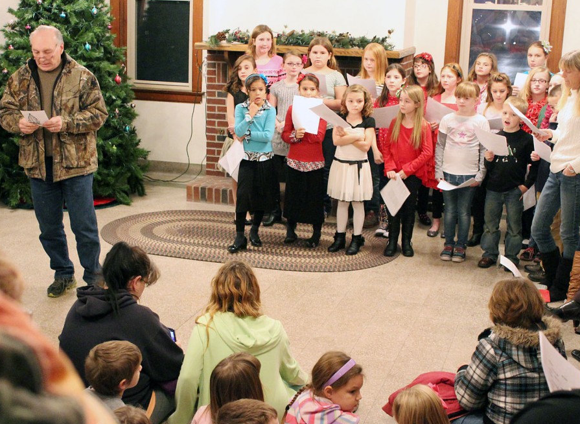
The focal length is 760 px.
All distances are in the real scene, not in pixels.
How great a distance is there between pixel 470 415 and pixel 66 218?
181 inches

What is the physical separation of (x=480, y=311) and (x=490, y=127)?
183 centimetres

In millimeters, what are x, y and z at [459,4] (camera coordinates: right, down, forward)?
(1726, -2119, 7676)

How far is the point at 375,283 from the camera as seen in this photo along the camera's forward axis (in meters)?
5.25

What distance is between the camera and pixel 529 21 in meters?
7.63

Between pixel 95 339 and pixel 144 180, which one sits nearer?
pixel 95 339

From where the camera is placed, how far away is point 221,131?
7.60 metres

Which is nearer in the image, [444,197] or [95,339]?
[95,339]

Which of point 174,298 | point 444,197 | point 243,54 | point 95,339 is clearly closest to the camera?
point 95,339

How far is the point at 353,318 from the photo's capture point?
4.58 metres

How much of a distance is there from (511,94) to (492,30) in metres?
1.68

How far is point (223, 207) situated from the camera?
23.8ft

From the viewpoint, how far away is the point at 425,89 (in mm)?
6535

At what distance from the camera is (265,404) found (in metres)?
2.29

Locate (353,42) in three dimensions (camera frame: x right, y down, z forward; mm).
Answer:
(595, -1587, 7055)

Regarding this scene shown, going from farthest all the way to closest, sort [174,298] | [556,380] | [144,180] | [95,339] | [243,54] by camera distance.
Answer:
[144,180]
[243,54]
[174,298]
[95,339]
[556,380]

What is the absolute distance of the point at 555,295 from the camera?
4.98 m

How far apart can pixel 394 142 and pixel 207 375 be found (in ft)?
10.4

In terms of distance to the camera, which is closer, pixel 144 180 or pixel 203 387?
pixel 203 387

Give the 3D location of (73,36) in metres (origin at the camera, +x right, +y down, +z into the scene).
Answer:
(-2.06, -1.67, 7.19)

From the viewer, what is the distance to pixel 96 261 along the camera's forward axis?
4.81 metres

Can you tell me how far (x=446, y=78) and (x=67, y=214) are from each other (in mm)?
3621

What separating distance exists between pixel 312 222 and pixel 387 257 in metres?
0.64
